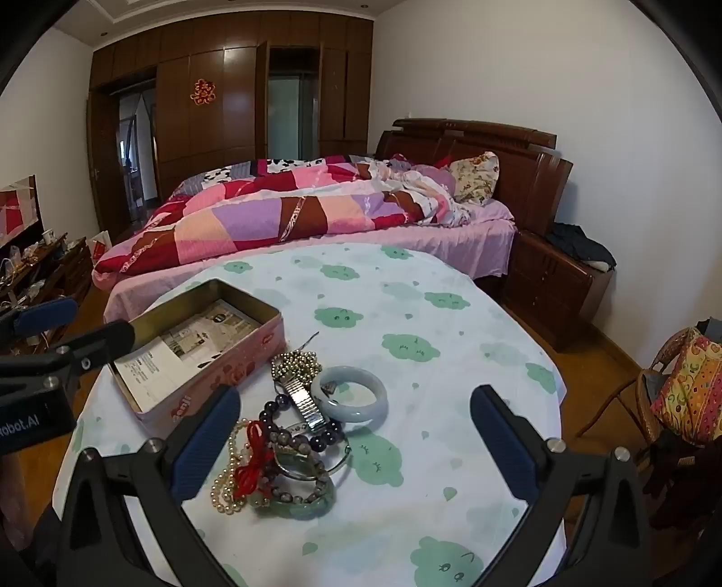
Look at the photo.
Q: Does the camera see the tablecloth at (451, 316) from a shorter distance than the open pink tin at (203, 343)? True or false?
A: False
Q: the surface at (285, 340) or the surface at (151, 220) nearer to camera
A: The surface at (285, 340)
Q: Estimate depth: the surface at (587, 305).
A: About 99.1 centimetres
